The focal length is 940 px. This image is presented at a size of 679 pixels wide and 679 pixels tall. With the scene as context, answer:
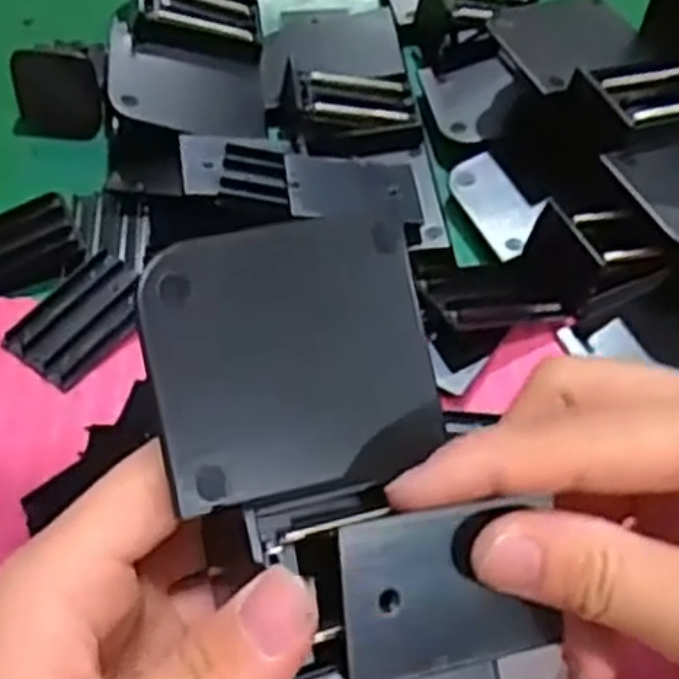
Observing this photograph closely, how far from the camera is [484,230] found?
407mm

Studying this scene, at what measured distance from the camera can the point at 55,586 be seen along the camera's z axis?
7.49 inches

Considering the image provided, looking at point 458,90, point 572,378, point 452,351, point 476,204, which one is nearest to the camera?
point 572,378

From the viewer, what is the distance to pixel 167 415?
202mm

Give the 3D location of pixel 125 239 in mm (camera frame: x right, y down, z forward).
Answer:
(-87, -41, 388)

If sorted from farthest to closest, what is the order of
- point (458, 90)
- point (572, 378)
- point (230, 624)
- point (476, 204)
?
point (458, 90) → point (476, 204) → point (572, 378) → point (230, 624)

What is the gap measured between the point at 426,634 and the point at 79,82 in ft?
1.072

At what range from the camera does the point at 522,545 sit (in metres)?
0.201

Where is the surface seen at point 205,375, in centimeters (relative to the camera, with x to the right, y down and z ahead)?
(-2.9, 0.8, 20.8)

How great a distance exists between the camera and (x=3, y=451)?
13.10 inches

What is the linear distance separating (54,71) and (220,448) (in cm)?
29.1

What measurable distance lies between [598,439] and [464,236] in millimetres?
226

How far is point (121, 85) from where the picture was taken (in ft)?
1.361

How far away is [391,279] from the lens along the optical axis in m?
0.233

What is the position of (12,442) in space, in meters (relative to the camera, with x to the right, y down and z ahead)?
(-0.116, 0.037, 0.336)

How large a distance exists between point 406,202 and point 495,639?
0.735ft

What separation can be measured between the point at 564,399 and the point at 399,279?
0.049 metres

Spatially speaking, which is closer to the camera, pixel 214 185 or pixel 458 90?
pixel 214 185

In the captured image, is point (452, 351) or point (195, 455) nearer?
point (195, 455)

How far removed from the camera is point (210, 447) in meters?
0.206

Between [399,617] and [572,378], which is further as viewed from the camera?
[572,378]

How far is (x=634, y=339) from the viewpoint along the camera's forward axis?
368 mm

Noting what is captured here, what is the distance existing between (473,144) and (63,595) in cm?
30.6
